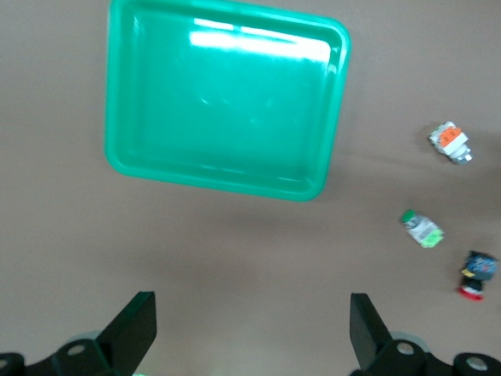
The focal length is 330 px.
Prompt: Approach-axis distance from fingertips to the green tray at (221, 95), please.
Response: 34.6cm ahead.

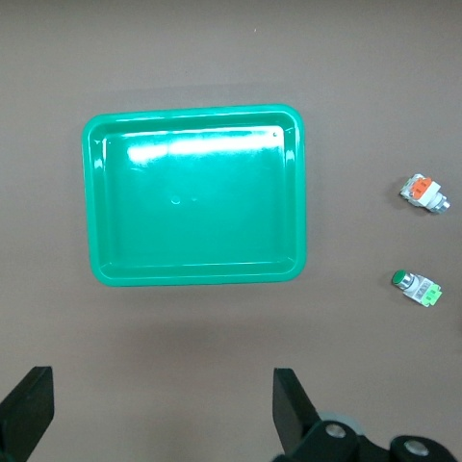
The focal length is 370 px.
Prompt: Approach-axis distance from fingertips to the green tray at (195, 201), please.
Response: 43.6cm ahead.

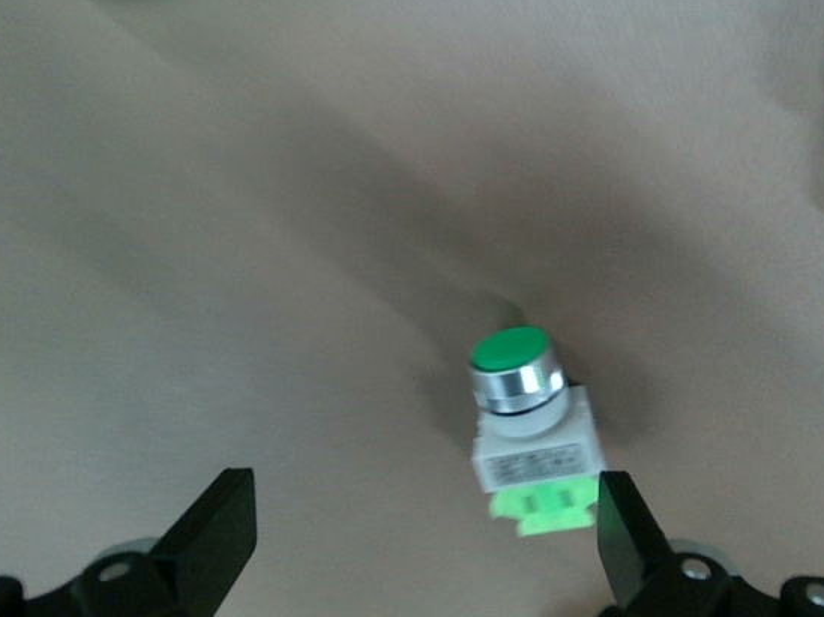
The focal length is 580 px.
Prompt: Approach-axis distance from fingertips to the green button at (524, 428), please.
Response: 2.0cm ahead.

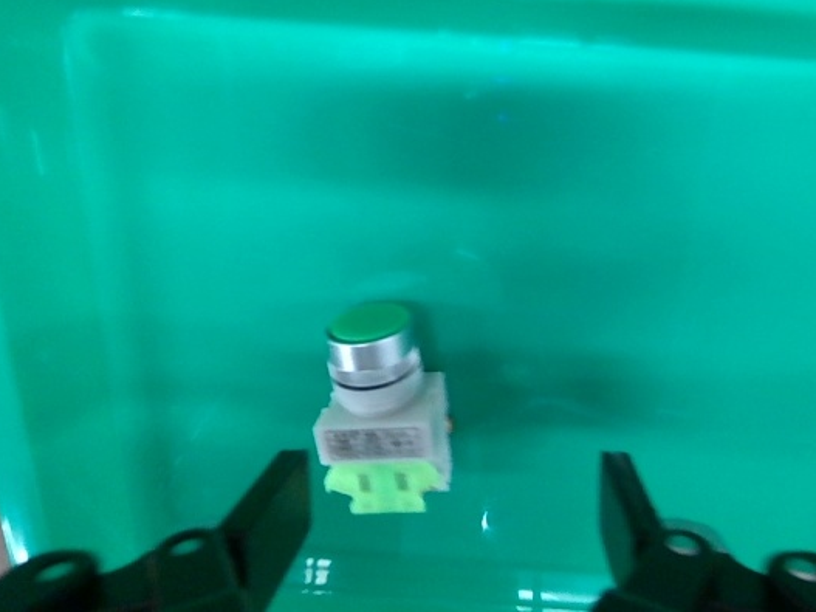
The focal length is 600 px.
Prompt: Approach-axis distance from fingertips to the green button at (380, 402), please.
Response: 2.1cm ahead.

